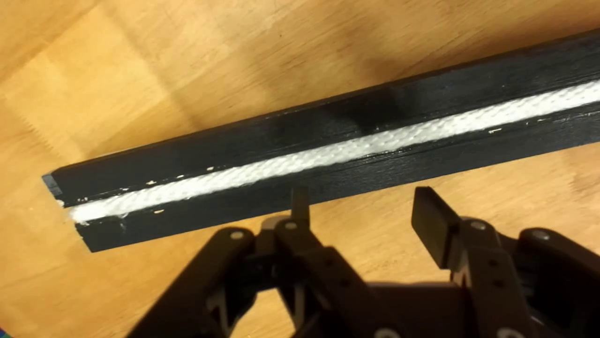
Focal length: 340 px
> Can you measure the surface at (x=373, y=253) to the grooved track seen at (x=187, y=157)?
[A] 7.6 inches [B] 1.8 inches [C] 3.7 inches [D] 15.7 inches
A
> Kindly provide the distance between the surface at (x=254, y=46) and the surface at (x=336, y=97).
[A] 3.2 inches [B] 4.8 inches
A
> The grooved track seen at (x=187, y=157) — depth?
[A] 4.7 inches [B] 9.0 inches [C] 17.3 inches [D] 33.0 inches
B
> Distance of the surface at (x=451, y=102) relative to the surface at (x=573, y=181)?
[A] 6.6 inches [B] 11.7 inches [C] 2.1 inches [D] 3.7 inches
A
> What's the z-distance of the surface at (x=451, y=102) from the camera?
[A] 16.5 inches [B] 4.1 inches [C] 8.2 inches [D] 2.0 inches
C
